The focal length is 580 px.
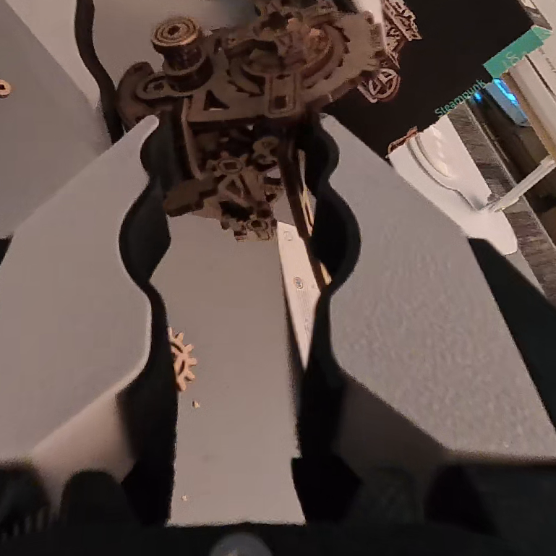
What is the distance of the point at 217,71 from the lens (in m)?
0.141

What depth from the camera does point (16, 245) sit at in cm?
9.1

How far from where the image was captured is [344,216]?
99mm

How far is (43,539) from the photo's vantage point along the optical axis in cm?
5.7

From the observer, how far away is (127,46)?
353mm

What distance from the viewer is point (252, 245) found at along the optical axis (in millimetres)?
359
